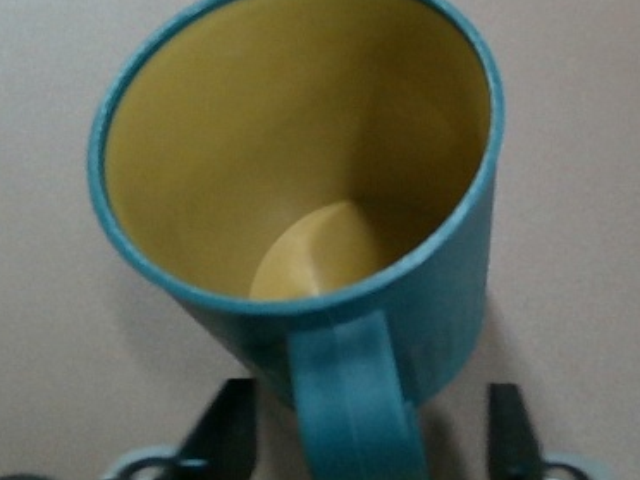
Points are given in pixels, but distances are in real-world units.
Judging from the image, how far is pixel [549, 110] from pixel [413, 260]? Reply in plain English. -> Roughly 0.149 m in a straight line.
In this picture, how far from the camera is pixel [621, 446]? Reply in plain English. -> Looks like 0.176 m.
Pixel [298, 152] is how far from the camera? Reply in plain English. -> That's 0.200 m.
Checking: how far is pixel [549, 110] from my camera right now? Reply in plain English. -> About 0.232 m from the camera.
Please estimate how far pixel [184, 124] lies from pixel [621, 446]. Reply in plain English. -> Looks like 0.142 m.
